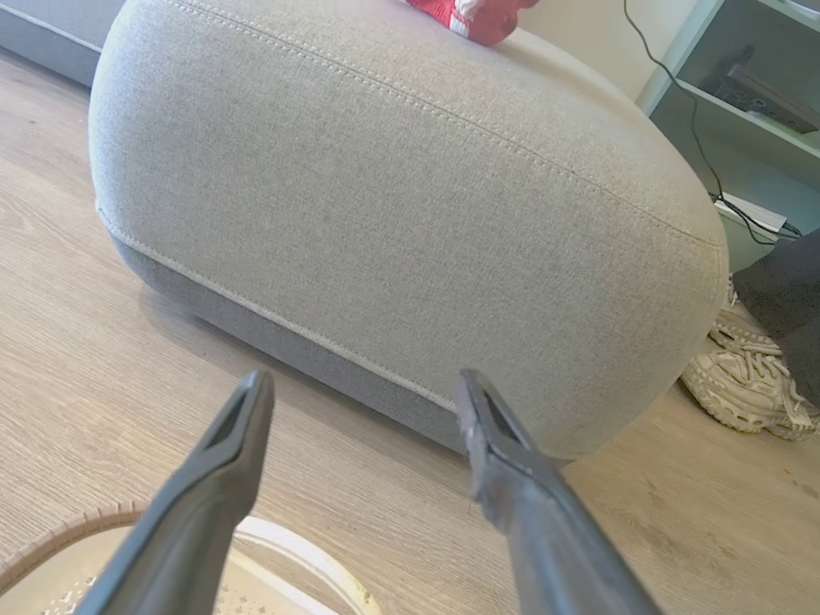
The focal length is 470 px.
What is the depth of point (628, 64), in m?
1.356
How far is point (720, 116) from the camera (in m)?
1.292
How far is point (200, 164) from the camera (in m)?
0.381
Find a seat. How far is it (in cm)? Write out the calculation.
Position in the image: (392, 190)
Edges: (106, 43), (695, 347)
Size in the image = √((695 − 106)² + (347 − 43)²) = 663 px
Physical size ≈ 53.3 cm
Distance = focal length × physical size ÷ size in the image = 470 × 53.3 ÷ 663 = 37.8 cm
